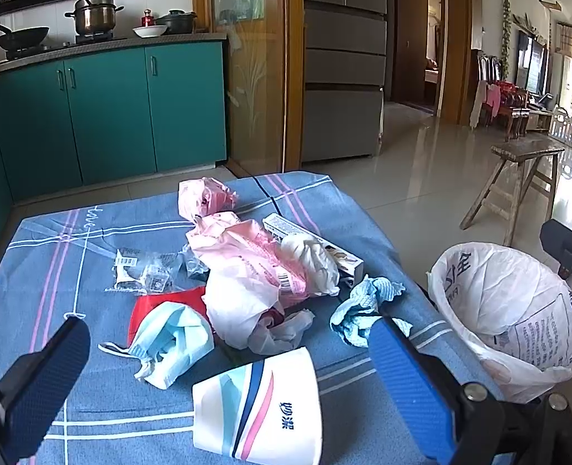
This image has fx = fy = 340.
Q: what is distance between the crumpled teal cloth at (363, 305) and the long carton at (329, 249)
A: I get 0.093 meters.
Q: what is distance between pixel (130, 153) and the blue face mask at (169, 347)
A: I get 1.689 meters.
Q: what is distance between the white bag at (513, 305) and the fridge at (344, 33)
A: I get 1.813 meters.
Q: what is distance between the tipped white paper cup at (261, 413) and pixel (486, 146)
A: I get 3.690 meters.
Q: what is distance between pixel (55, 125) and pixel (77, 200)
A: I get 0.427 meters.
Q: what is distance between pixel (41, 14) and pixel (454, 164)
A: I get 3.088 meters.
